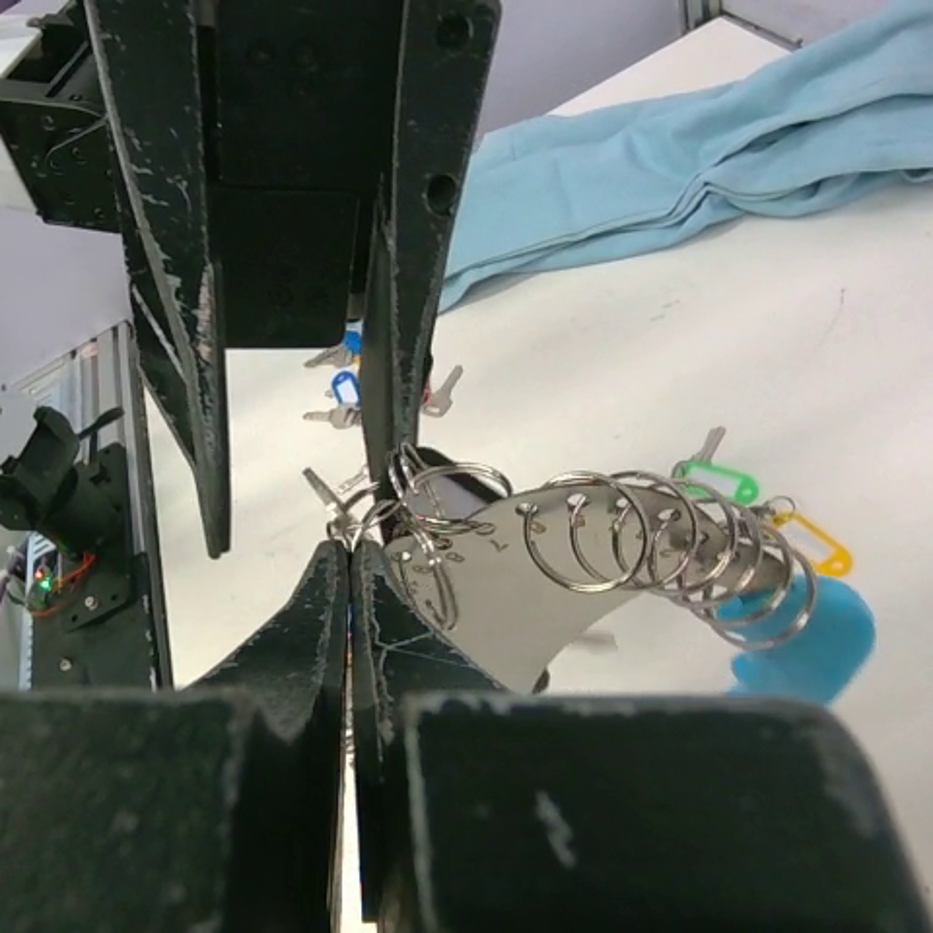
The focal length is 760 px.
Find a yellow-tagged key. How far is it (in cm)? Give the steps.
Pixel: (809, 533)
Opposite edges: (785, 513), (847, 575)
Size in pixels = sqrt((847 - 785)^2 + (575 - 513)^2) = 88 px
True size ≈ 4.7 cm
Distance = focal length * true size / size in pixels = 760 * 4.7 / 88 = 40.6 cm
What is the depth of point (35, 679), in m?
0.615
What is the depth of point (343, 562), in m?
0.129
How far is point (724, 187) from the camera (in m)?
0.574
